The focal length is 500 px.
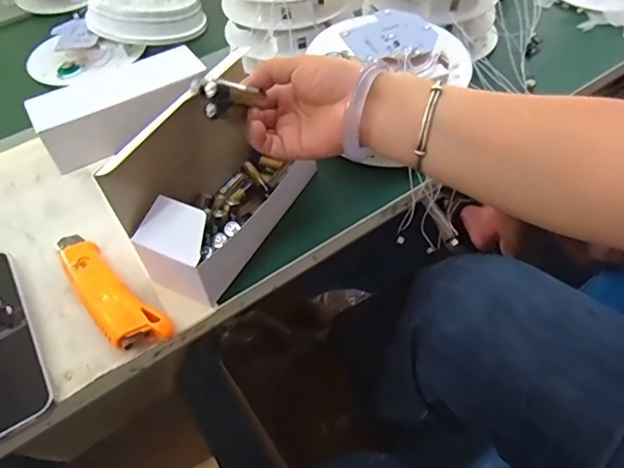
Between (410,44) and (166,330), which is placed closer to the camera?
(166,330)

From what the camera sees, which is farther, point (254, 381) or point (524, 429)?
point (254, 381)

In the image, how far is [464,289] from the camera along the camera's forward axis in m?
0.448

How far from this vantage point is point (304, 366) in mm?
851

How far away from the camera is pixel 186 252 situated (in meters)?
0.349

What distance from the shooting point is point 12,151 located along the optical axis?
513mm

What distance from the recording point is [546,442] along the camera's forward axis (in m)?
0.405

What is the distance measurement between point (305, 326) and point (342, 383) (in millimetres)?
115

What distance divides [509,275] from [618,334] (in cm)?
9.6

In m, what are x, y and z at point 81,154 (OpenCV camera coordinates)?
(-0.228, -0.079, 0.491)

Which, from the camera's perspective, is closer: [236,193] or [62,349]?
[62,349]

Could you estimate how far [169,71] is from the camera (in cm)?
51.5

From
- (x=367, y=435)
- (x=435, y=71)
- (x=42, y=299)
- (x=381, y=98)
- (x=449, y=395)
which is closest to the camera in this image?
(x=381, y=98)

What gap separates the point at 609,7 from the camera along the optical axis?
24.13 inches

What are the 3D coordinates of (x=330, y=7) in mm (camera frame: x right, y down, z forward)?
(20, -248, 544)

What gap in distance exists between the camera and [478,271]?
0.455 m

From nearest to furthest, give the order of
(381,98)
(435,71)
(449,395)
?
(381,98) → (435,71) → (449,395)

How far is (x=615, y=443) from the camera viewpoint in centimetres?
39.4

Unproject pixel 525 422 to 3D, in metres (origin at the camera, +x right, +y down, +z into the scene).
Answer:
(0.176, 0.155, 0.409)

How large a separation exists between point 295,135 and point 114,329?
0.635 ft

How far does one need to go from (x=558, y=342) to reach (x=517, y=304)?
0.043m

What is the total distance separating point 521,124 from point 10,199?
0.447 metres

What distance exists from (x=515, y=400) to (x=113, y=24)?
598 millimetres
